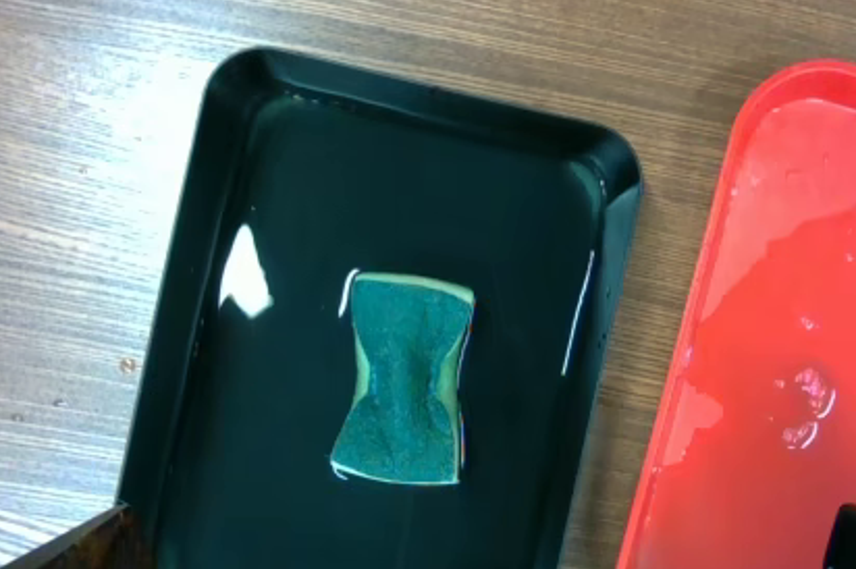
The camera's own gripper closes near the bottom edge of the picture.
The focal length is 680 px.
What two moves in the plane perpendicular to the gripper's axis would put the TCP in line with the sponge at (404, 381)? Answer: 3.8 cm left, then 8.8 cm down.
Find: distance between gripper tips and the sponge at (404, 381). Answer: 20.3 cm.
